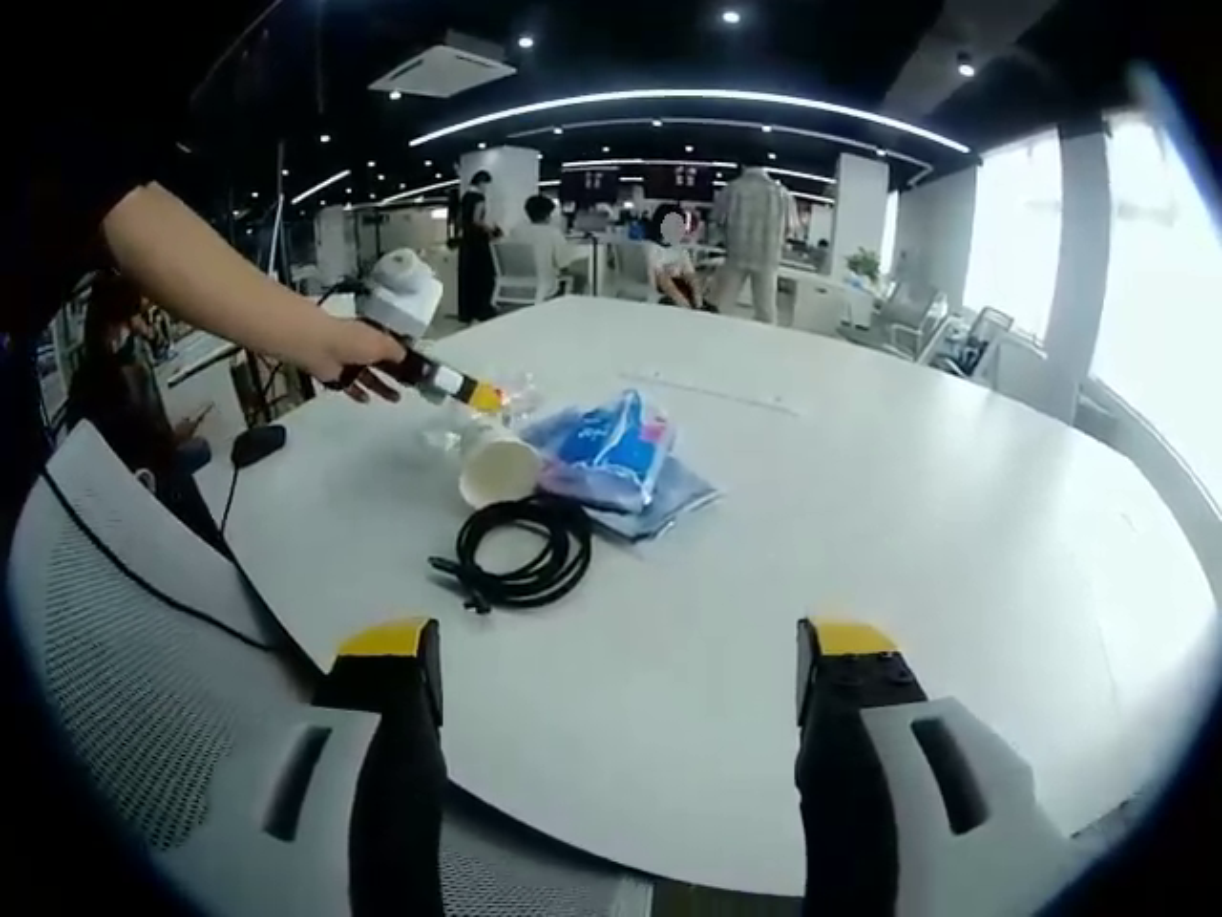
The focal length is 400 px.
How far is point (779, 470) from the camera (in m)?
0.424
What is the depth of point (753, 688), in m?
0.209
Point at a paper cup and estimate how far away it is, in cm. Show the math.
Pixel: (499, 469)
Endpoints: (461, 462), (541, 466)
Apparent size = √((541 − 461)² + (466 − 462)²) = 80 px
Real size ≈ 7.2 cm
Distance = focal length × real size ÷ apparent size = 400 × 7.2 ÷ 80 = 36.0 cm
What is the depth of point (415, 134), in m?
3.729
